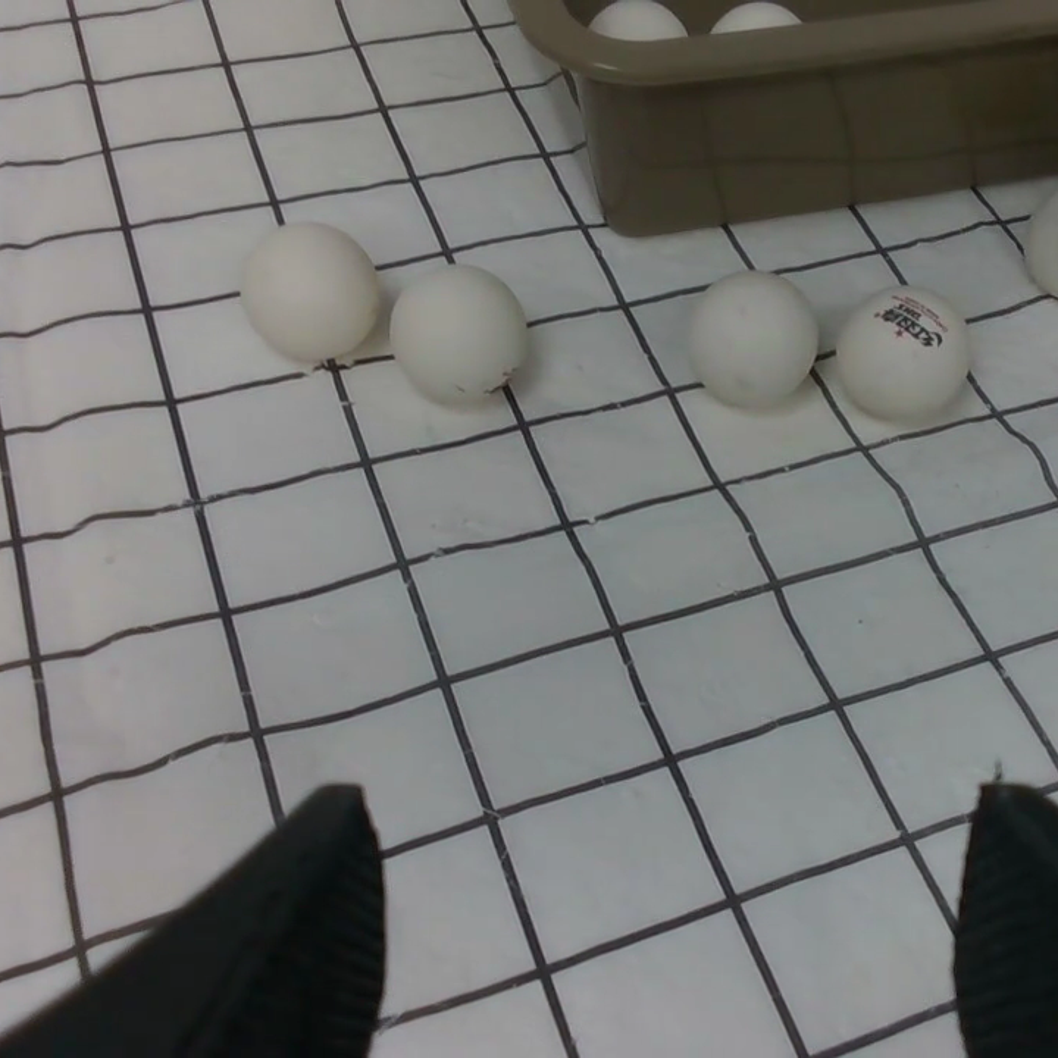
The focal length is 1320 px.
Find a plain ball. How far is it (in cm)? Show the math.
Position in the image: (754, 321)
Edge pixels: (754, 271), (754, 407)
Size in pixels = 407 - 271 = 136 px
Physical size ≈ 4.1 cm
Distance = focal length · physical size / size in pixels = 1320 · 4.1 / 136 = 39.8 cm
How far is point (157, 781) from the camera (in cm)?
32.7
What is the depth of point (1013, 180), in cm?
48.7
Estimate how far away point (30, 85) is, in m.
0.478
